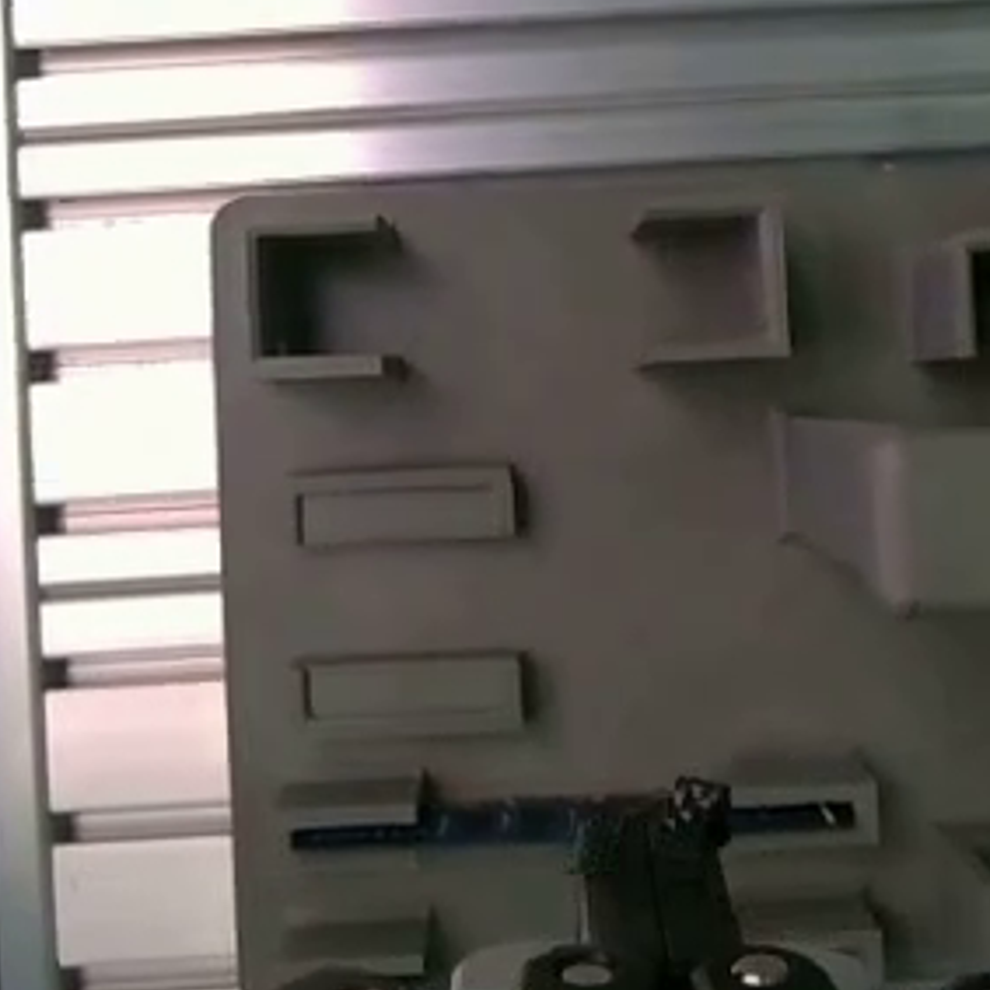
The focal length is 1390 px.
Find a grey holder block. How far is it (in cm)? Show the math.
Pixel: (939, 522)
Edge pixels: (918, 428), (918, 613)
Span in the image = 613 - 428 = 185 px
Real span ≈ 2.9 cm
Distance from the camera = focal length * real span / span in the image = 1390 * 2.9 / 185 = 21.8 cm
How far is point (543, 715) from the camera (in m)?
0.353
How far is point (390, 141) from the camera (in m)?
0.365
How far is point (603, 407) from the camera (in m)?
0.356
